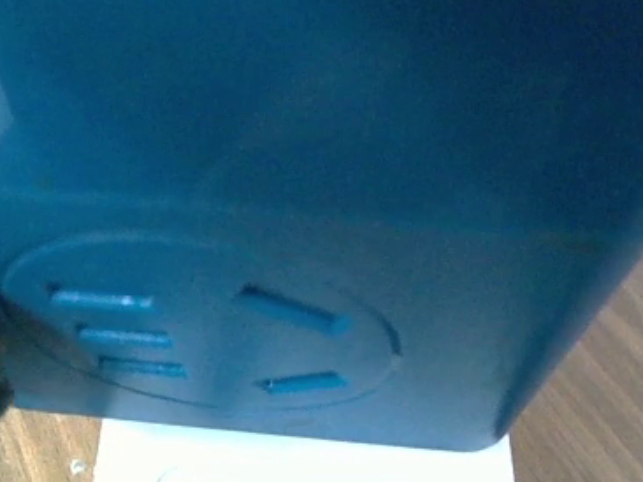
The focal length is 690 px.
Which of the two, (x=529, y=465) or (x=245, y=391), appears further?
(x=529, y=465)

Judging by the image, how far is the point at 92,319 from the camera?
2.36 inches

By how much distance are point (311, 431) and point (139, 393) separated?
20 millimetres

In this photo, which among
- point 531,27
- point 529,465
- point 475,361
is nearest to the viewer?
point 531,27

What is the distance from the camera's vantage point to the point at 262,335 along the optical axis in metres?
0.060

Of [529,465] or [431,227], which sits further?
[529,465]

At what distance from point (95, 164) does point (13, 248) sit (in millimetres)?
13

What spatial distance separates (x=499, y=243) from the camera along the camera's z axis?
4.6cm

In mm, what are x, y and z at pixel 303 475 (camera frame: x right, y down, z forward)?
(-2, 27, 78)

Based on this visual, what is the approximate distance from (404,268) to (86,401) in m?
0.046

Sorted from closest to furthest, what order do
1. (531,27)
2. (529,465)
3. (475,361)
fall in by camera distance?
1. (531,27)
2. (475,361)
3. (529,465)

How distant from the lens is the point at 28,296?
0.057 meters

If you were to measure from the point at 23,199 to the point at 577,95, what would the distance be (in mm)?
35

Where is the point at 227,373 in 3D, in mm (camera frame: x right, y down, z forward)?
(-9, 13, 67)

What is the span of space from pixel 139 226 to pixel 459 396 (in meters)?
0.037

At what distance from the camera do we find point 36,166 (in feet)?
0.144

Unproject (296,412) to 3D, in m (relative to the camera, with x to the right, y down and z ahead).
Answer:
(-0.003, 0.019, 0.074)

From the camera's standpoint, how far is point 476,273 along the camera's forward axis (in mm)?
49

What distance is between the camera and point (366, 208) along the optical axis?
0.045m

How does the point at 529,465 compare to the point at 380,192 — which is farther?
the point at 529,465

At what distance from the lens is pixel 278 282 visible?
0.053 meters

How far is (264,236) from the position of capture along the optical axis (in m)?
0.048

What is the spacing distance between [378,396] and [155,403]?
0.025m
